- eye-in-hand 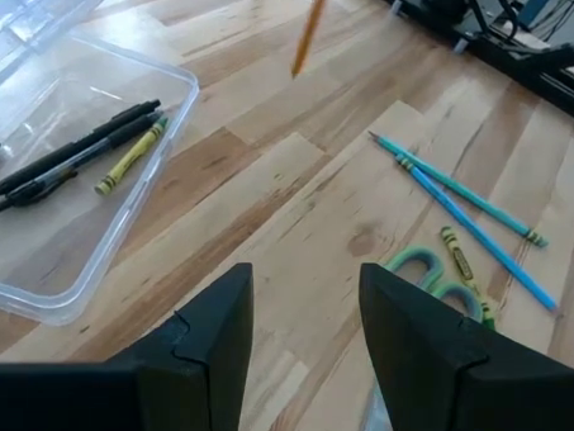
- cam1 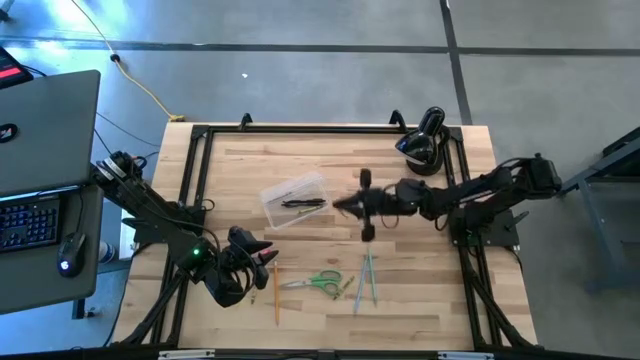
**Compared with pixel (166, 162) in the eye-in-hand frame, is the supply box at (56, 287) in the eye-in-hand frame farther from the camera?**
no

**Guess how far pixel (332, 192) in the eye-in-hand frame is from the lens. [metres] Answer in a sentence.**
The distance from the camera to pixel (332, 192) in the eye-in-hand frame comes out to 0.344 m.

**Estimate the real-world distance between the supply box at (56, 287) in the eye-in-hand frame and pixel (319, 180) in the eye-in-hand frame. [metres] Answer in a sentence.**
A string stretched from the supply box at (56, 287) in the eye-in-hand frame to pixel (319, 180) in the eye-in-hand frame would measure 0.210 m.

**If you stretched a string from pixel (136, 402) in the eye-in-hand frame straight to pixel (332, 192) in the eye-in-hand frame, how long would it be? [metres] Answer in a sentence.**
Measured point to point, pixel (136, 402) in the eye-in-hand frame and pixel (332, 192) in the eye-in-hand frame are 0.314 m apart.

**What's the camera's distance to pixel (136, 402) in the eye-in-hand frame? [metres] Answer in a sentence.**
Looking through the camera, pixel (136, 402) in the eye-in-hand frame is about 0.037 m away.

